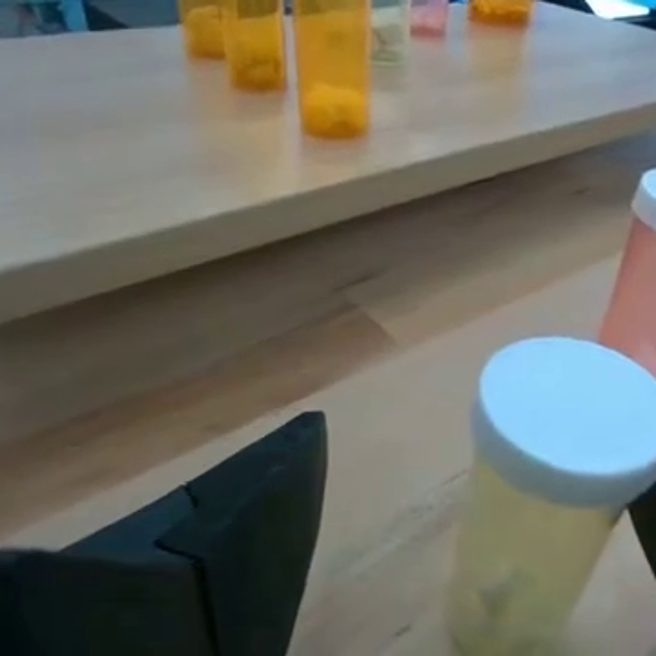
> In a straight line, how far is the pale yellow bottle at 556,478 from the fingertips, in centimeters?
4 centimeters
